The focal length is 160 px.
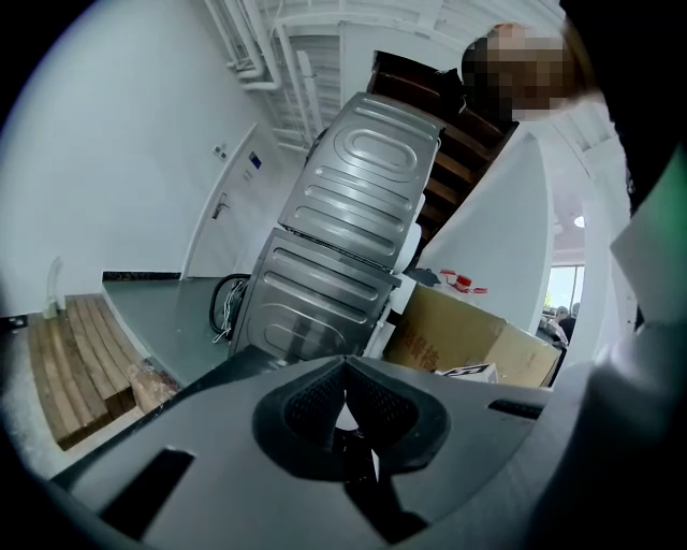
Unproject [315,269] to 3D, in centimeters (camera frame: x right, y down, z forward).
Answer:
(-10.0, -2.5, 56.7)

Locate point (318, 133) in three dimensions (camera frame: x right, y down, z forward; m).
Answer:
(-0.321, -1.819, 1.667)

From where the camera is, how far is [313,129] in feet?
5.272

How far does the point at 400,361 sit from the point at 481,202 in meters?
1.660

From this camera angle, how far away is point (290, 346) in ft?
1.878

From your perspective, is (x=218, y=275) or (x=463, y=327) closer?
(x=463, y=327)

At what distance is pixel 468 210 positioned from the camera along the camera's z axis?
4.671ft

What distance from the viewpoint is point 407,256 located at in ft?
2.002

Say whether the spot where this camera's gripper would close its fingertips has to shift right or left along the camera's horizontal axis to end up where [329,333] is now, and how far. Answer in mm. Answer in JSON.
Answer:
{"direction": "left", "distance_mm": 61}

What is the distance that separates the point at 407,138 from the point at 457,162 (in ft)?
3.712

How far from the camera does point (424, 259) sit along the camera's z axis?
84.65 inches

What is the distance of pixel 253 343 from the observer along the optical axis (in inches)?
22.53

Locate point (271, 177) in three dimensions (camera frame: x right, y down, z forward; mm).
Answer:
(-1171, -1595, 2267)

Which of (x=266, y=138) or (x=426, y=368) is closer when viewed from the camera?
(x=426, y=368)

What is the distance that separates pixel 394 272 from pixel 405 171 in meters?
0.415

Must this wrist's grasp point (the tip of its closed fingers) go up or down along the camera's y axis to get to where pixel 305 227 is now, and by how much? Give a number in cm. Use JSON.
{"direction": "up", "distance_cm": 23.0}

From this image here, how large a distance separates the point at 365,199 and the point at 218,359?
1224mm

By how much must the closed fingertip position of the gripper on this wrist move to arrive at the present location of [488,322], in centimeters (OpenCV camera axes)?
(37.7, 7.0, 22.6)

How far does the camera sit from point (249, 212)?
85.97 inches

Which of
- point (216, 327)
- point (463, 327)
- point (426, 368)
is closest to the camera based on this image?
point (463, 327)

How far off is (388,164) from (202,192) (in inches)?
74.47

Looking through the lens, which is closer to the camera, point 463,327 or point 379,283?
point 463,327

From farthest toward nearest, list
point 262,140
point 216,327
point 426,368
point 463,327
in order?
point 262,140
point 216,327
point 426,368
point 463,327

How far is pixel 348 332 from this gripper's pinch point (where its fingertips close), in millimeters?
489

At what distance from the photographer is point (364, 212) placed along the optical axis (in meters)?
0.563

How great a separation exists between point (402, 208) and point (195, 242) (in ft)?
7.011

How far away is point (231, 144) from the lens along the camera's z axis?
1.310 meters
